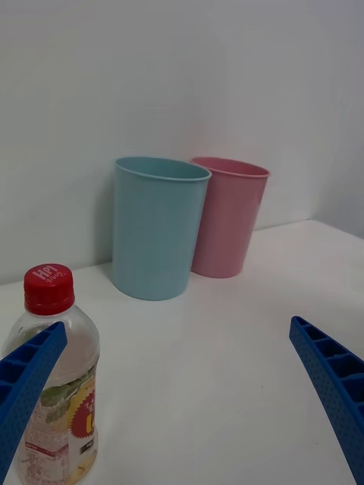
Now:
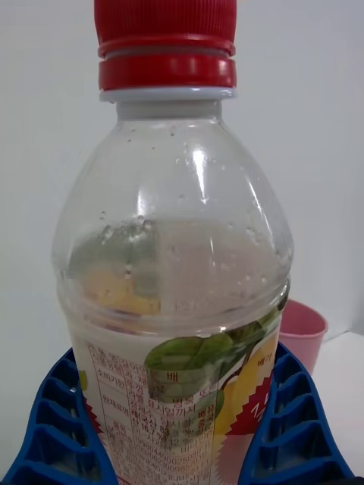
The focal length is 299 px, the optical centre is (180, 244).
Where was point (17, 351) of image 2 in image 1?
[11, 168]
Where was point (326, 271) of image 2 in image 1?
[290, 151]
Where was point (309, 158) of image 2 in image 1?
[277, 24]
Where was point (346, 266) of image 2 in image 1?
[311, 149]
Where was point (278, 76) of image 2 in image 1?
out of view
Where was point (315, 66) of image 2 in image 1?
out of view
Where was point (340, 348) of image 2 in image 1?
[299, 227]
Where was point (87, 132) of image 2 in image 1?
out of view
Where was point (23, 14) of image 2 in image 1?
out of view
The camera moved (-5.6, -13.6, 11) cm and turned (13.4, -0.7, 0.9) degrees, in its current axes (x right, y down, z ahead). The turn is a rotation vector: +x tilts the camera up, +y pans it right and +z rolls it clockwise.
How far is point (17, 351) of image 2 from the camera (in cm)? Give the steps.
In image 1: (11, 168)
Lens distortion: small
Corrected for the turn = (11, 168) rotated by (-13.4, 0.7, -0.9) degrees = (20, 242)
Shift in y = 242 − 351 = -109 px
Pixels from centre = 242 − 244 = -2 px
Depth = (focal length × move down − pixels from centre × move ahead) ÷ shift = (299 × (-13.6) − (-2) × 11) ÷ (-109) = (-4066.4 − (-22)) ÷ (-109) = -4044.4 ÷ (-109) = 37.1 cm
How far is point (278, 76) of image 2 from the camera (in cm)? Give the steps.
In image 1: out of view, so can't triangulate
Depth ≈ 50.3 cm
